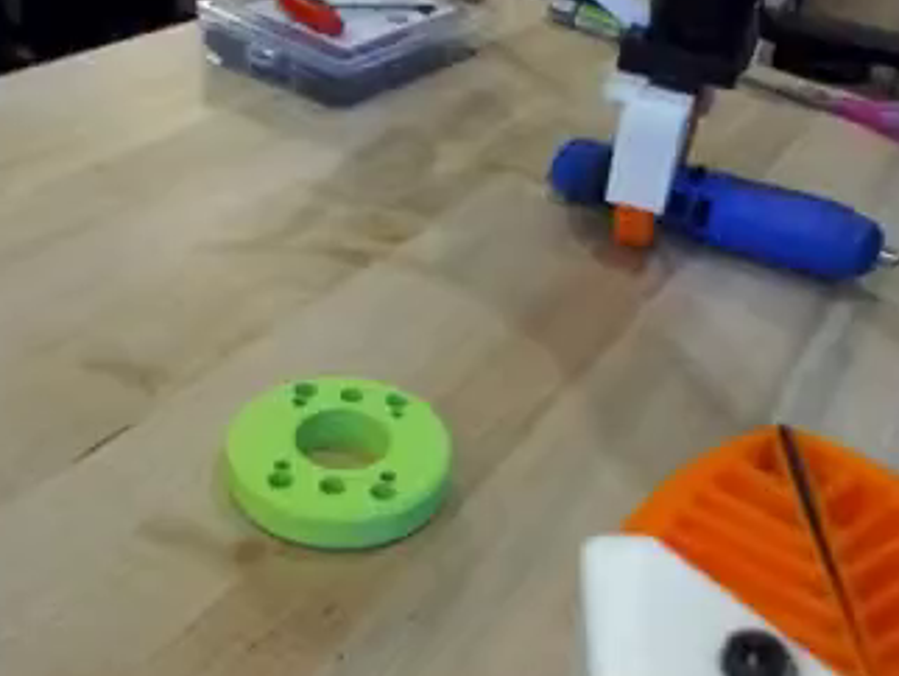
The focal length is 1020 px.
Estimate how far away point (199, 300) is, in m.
0.50
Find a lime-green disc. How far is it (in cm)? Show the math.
Location: (333, 439)
Endpoints: (227, 463), (448, 463)
Span in the image = 448 − 227 = 221 px
True span ≈ 8.3 cm
Distance = focal length × true span ÷ span in the image = 1020 × 8.3 ÷ 221 = 38.3 cm
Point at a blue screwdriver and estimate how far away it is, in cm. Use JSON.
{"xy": [780, 227], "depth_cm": 59.2}
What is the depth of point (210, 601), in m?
0.35
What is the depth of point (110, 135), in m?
0.62
